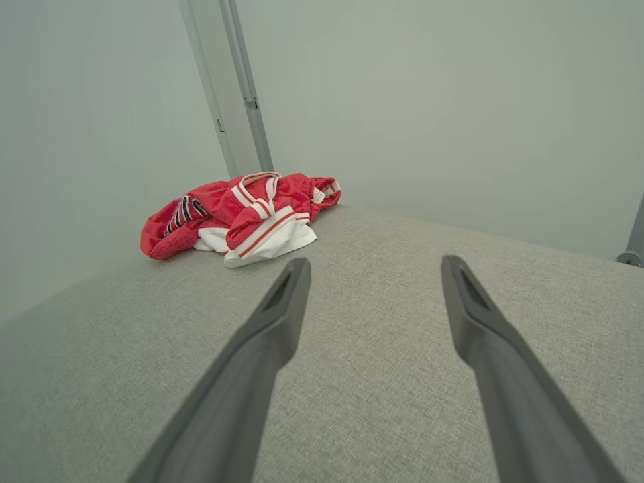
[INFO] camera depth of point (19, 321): 42.2 centimetres.
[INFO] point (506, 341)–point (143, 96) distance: 97.8 centimetres.
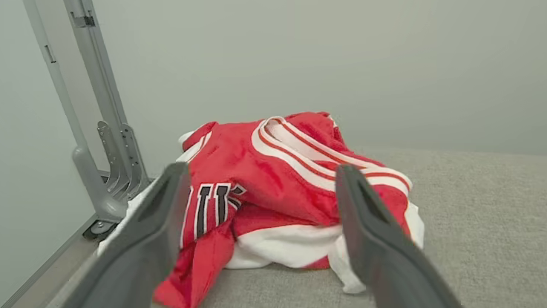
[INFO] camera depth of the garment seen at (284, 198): 26.7 centimetres.
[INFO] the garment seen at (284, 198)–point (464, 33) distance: 51.3 centimetres.
